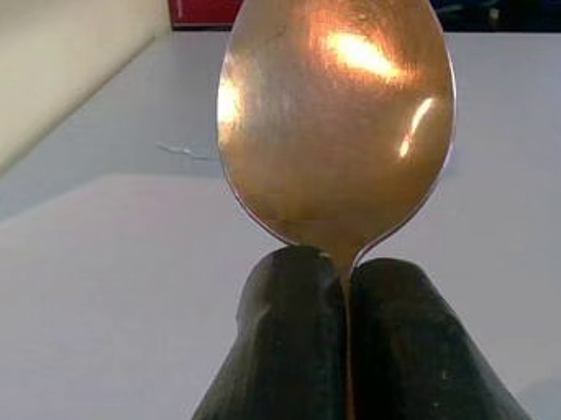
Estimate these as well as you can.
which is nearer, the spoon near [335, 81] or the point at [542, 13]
spoon near [335, 81]
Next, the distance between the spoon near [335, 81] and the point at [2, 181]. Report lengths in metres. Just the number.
0.392
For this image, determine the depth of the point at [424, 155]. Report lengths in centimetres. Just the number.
11.6
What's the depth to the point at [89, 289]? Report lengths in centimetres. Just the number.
33.4
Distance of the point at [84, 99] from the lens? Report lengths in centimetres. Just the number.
63.6
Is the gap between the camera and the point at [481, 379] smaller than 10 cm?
yes
